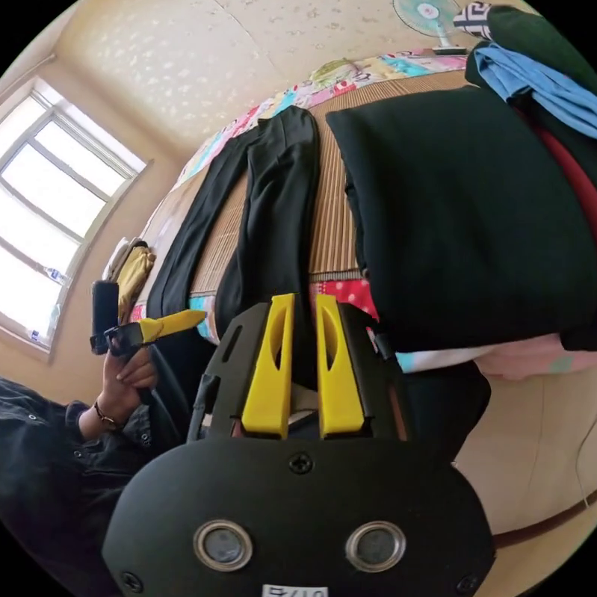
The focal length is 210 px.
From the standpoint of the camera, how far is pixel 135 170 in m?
1.350

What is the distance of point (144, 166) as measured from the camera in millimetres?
1367

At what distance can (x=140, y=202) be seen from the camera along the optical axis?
53.90 inches

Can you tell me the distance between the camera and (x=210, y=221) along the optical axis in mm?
470

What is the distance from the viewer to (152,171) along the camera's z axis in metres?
1.410

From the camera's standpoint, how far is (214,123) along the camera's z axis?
4.188 ft

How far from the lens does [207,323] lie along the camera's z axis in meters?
0.345

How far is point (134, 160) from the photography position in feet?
4.250
